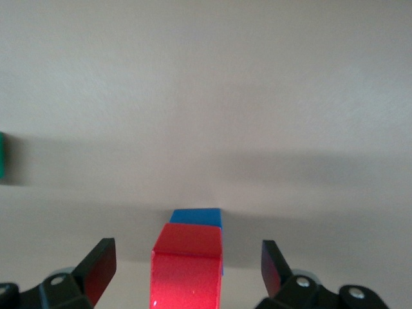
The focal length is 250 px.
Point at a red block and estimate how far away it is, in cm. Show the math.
Position in the image: (187, 273)
Opposite edges: (151, 265), (221, 268)
Size in pixels = √((221 − 151)² + (268 − 265)²) = 70 px
Real size ≈ 5.0 cm
Distance from the camera = focal length × real size ÷ size in pixels = 250 × 5.0 ÷ 70 = 17.9 cm
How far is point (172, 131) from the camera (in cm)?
25.6
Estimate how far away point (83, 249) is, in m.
0.273
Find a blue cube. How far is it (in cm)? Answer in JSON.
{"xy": [196, 217], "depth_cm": 24.7}
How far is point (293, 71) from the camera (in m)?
0.247
